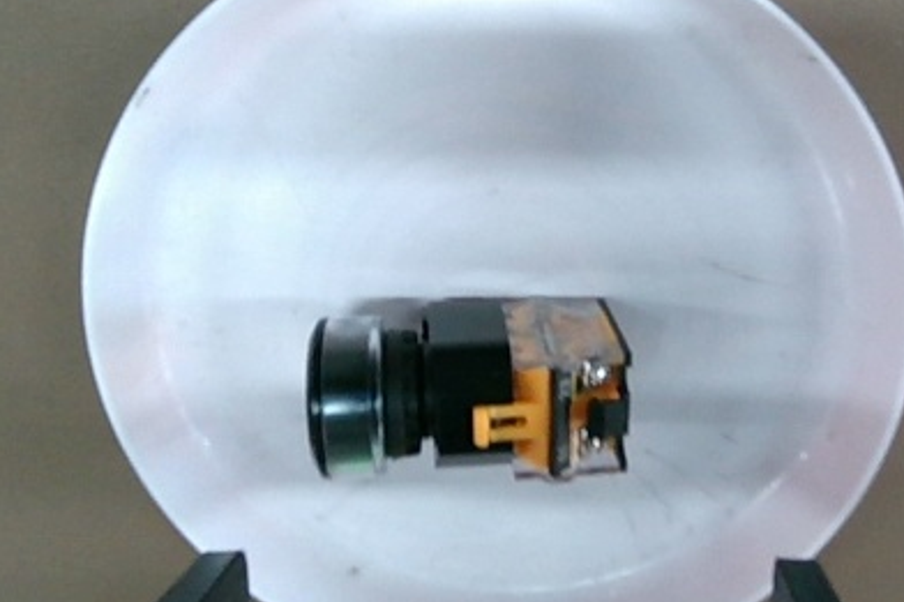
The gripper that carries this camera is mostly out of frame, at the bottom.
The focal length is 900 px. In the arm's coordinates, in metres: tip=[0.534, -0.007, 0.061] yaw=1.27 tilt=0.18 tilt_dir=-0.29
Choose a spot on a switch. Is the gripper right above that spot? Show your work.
Switch: at (469, 390)
Going straight down, the gripper lands at: (526, 482)
Offset right in the picture ≈ -0.011 m
Offset up in the picture ≈ 0.023 m
Picture right, in the arm's axes = (cos(yaw), sin(yaw)) = (cos(1.27), sin(1.27)) = (0.296, 0.955)
Picture up, in the arm's axes = (-sin(yaw), cos(yaw)) = (-0.955, 0.296)
Move = offset right * picture right + offset up * picture up = -0.011 * (0.296, 0.955) + 0.023 * (-0.955, 0.296) = (-0.025, -0.004) m
Goal = tip + move = (0.534, -0.007) + (-0.025, -0.004) = (0.509, -0.011) m
Length of the move = sqrt((-0.025)^2 + (-0.004)^2) = 0.025 m
Lined up (within 0.02 m)? 0.025 >= 0.02, so no
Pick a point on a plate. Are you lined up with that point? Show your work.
Plate: at (501, 42)
Going straight down, the gripper lands at: (526, 482)
Offset right in the picture ≈ -0.004 m
Offset up in the picture ≈ 0.092 m
Picture right, in the arm's axes = (cos(yaw), sin(yaw)) = (cos(1.27), sin(1.27)) = (0.296, 0.955)
Picture up, in the arm's axes = (-sin(yaw), cos(yaw)) = (-0.955, 0.296)
Move = offset right * picture right + offset up * picture up = -0.004 * (0.296, 0.955) + 0.092 * (-0.955, 0.296) = (-0.089, 0.023) m
Goal = tip + move = (0.534, -0.007) + (-0.089, 0.023) = (0.445, 0.016) m
Length of the move = sqrt((-0.089)^2 + 0.023^2) = 0.092 m
Lined up (within 0.02 m)? 0.092 >= 0.02, so no
